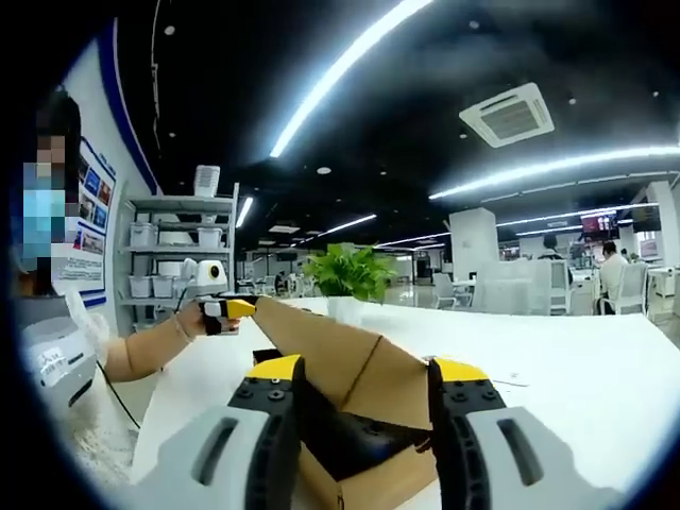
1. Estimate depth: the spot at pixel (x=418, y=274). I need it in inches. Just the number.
208.2
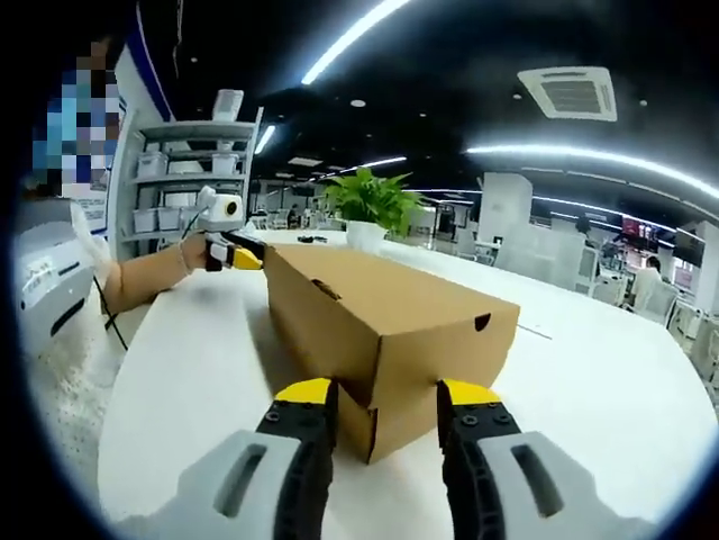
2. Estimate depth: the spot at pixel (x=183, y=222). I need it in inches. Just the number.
66.0
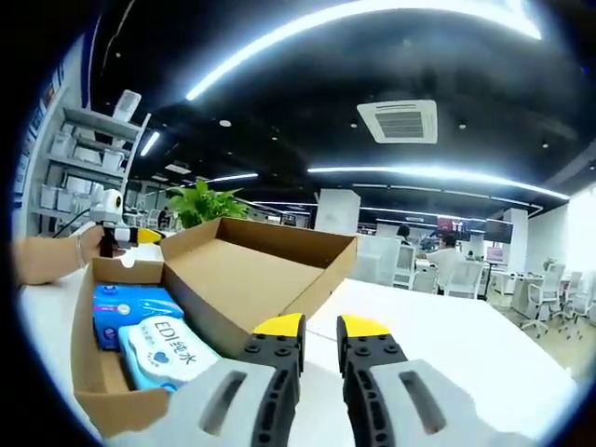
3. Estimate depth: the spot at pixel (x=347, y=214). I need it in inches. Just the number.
216.2
